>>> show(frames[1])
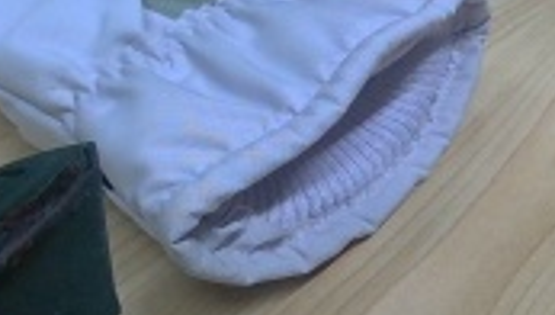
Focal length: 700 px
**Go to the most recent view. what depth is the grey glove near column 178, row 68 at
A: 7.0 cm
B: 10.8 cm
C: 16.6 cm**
C: 16.6 cm

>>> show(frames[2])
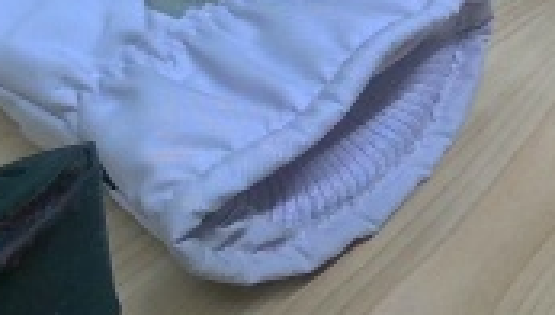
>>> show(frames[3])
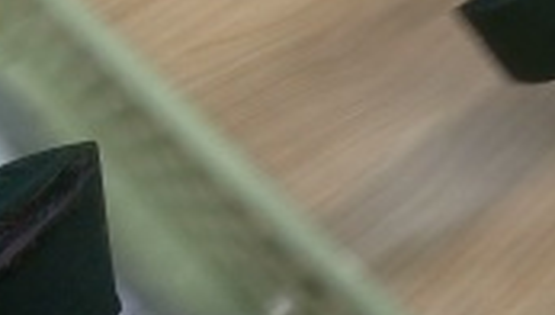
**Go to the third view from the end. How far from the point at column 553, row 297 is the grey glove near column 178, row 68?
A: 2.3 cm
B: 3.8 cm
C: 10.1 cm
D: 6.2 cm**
C: 10.1 cm

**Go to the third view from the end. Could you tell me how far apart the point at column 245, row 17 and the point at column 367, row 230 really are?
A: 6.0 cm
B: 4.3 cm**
A: 6.0 cm

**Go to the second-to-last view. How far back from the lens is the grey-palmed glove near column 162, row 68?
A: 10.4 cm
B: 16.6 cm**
B: 16.6 cm

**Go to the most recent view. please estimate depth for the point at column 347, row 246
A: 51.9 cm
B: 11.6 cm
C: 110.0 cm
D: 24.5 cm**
D: 24.5 cm

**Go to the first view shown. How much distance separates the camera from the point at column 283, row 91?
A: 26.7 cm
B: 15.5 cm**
B: 15.5 cm

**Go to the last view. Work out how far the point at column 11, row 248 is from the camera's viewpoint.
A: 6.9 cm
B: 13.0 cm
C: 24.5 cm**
A: 6.9 cm

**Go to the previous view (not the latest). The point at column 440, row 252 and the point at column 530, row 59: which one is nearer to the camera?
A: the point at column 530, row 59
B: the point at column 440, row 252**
B: the point at column 440, row 252

